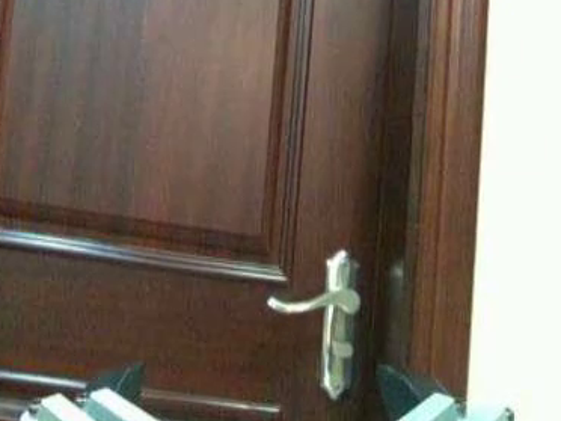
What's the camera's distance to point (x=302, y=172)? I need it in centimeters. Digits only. 66.3
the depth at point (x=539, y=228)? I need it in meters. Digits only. 0.607
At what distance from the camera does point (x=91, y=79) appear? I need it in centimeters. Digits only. 62.7
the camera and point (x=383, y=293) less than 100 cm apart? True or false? True
